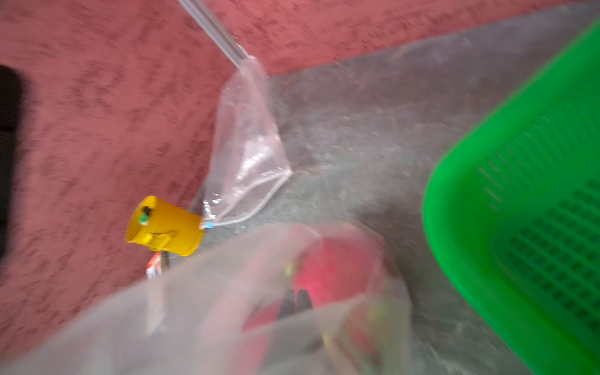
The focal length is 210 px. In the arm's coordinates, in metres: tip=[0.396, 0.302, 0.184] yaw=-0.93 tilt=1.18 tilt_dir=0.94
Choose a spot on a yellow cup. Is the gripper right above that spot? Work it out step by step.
Yellow cup: pixel (166, 225)
Going straight down, the gripper lands at: (396, 327)
Error right in the picture ≈ -0.374 m
Error up in the picture ≈ 0.162 m
Picture right, in the arm's axes = (cos(yaw), sin(yaw)) = (cos(-0.93), sin(-0.93)) = (0.598, -0.802)
Picture up, in the arm's axes = (-sin(yaw), cos(yaw)) = (0.802, 0.598)
Move = error right × picture right + error up × picture up = -0.374 × (0.598, -0.802) + 0.162 × (0.802, 0.598) = (-0.094, 0.397) m
Goal = tip + move = (0.396, 0.302) + (-0.094, 0.397) = (0.302, 0.699) m
Distance to move = √((-0.094)² + 0.397²) = 0.408 m
Lined up (within 0.02 m)? 0.408 ≥ 0.02, so no
